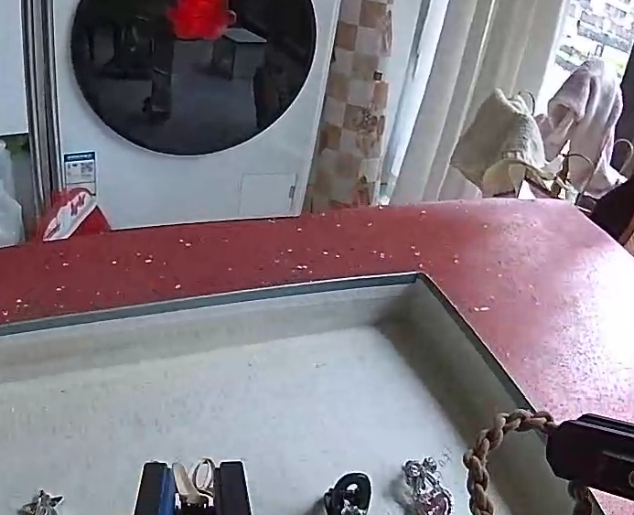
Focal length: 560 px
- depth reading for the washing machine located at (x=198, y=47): 105 centimetres
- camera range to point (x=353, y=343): 31 centimetres
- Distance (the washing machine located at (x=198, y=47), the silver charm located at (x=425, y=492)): 101 centimetres
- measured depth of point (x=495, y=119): 90 centimetres
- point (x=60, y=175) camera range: 106 centimetres
